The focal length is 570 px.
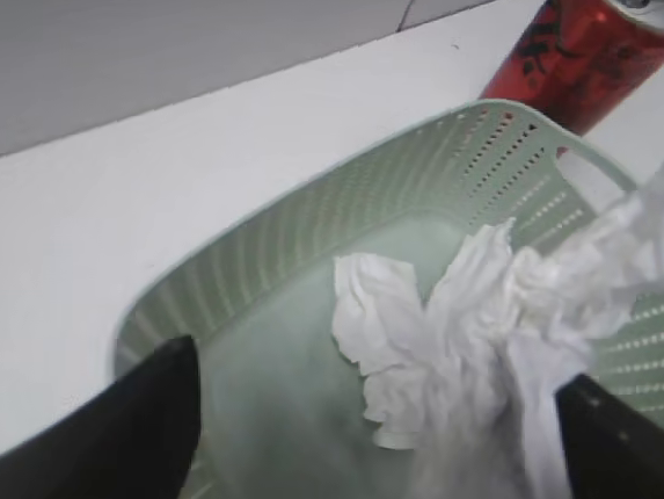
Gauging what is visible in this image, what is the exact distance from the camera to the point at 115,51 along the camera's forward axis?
0.279 m

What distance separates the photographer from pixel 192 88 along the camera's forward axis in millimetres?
334

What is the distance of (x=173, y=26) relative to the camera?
0.284 m

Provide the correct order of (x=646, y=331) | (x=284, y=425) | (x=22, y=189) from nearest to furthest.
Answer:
1. (x=646, y=331)
2. (x=284, y=425)
3. (x=22, y=189)

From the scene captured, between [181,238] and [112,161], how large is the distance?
0.193 feet

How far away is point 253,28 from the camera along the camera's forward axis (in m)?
0.316

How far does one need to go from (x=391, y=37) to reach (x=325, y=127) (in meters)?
0.089

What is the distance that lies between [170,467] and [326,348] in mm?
184

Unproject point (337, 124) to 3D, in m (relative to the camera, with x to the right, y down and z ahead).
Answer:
(0.004, -0.078, 0.352)

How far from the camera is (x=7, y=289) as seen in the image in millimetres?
280

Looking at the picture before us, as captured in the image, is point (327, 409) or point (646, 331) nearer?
point (646, 331)

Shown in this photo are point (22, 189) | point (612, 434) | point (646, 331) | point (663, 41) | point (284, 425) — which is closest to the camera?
point (612, 434)

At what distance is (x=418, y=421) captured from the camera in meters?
0.265

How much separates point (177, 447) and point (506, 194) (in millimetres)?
215

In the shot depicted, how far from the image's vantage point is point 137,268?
0.296m

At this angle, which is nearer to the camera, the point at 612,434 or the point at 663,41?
the point at 612,434

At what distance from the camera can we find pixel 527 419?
10.8cm

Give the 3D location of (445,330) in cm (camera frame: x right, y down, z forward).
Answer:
(5.6, 3.9, 28.0)

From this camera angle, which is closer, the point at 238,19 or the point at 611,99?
the point at 611,99

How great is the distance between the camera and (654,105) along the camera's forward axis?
0.398 metres

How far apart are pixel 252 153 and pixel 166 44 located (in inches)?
2.94

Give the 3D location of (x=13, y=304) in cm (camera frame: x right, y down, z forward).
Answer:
(-15.2, 2.6, 27.8)

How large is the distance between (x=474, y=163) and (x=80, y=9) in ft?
0.630
